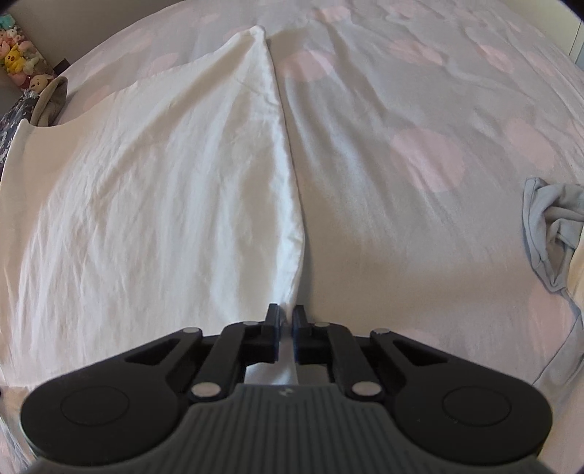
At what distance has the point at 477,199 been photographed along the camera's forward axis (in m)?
0.190

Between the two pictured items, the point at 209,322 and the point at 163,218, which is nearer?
the point at 209,322

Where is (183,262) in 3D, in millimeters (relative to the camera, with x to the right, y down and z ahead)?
(-84, 11, 213)

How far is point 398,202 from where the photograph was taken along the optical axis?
201 millimetres

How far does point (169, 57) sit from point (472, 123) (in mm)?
467

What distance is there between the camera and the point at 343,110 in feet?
0.787

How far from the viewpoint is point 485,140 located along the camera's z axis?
20.5cm

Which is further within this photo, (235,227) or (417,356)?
(235,227)

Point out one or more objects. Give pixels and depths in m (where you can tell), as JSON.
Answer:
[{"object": "crumpled pale-blue cloth", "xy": [550, 226]}, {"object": "bed sheet", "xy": [419, 152], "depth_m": 0.212}]

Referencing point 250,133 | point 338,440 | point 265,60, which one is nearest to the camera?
point 338,440

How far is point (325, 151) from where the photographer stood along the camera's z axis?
0.226 meters

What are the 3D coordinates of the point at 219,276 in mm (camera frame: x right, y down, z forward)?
(-51, 20, 203)

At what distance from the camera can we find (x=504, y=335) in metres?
0.152

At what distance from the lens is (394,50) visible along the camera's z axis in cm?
26.7

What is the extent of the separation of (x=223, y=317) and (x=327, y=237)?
9.6 centimetres

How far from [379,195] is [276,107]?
0.137m

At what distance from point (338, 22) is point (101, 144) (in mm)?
392

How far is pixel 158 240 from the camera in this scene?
0.734ft
